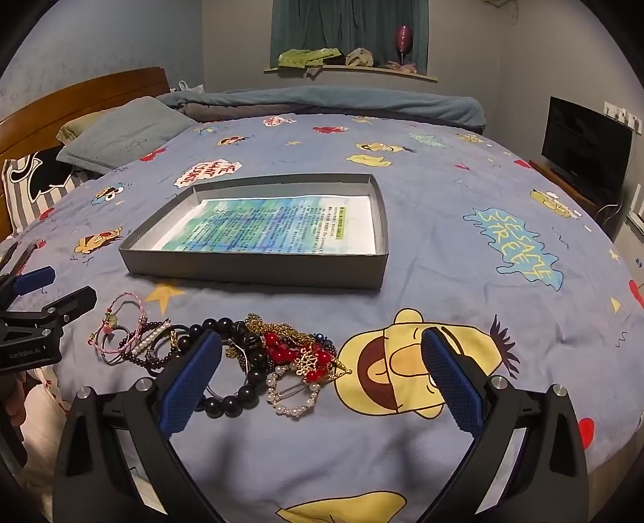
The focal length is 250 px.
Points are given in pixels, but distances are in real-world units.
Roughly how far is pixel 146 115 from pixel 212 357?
1.329 meters

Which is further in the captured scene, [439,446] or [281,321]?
[281,321]

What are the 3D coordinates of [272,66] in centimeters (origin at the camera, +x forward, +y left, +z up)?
(173.7, 42.9, 183.5)

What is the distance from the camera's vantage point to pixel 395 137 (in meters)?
0.684

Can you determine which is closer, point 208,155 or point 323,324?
point 323,324

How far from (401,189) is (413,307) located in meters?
0.244

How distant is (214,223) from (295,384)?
9.71 inches

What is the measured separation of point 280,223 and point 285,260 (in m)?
0.119

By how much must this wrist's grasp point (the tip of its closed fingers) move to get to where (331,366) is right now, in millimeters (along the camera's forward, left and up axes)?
(35, -8, -36)

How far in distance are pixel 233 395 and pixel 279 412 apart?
3.8 centimetres

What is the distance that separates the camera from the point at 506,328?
0.167m

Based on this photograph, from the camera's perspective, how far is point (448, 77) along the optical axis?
1582 millimetres

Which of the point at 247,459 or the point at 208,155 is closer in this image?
the point at 247,459

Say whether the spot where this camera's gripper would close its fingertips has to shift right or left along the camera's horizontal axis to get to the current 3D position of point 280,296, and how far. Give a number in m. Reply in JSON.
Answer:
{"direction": "left", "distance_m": 0.034}

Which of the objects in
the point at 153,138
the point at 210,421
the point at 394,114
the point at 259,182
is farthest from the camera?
the point at 394,114

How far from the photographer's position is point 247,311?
0.202 meters

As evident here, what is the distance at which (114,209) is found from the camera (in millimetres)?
398

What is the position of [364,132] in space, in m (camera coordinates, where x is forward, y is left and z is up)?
(0.732, -0.150, 0.434)

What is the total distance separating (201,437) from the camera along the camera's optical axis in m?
0.130

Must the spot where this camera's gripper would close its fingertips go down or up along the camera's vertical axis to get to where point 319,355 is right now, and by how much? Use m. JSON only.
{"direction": "down", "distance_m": 0.025}

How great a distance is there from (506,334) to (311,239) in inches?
8.61

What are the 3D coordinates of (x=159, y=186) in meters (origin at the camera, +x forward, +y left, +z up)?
(0.459, 0.361, 0.176)

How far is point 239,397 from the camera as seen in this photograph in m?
0.149

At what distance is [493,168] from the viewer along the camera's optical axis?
499mm

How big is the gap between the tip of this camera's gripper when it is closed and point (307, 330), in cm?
6.0

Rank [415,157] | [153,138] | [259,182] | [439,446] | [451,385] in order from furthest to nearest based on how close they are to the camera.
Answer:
[153,138], [415,157], [259,182], [439,446], [451,385]

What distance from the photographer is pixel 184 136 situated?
82.9cm
